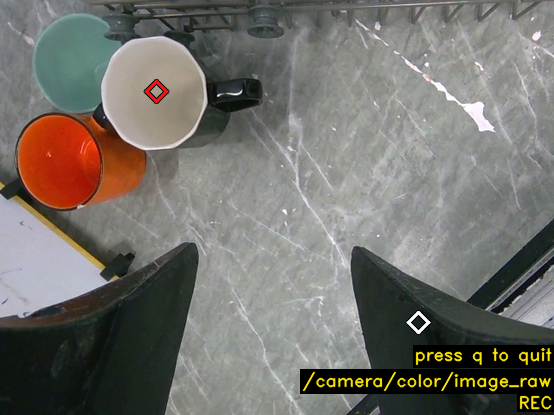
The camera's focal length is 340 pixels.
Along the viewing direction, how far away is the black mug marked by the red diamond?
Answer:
293 mm
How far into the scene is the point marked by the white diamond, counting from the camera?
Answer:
84 mm
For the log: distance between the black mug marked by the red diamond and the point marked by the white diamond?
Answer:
283 mm
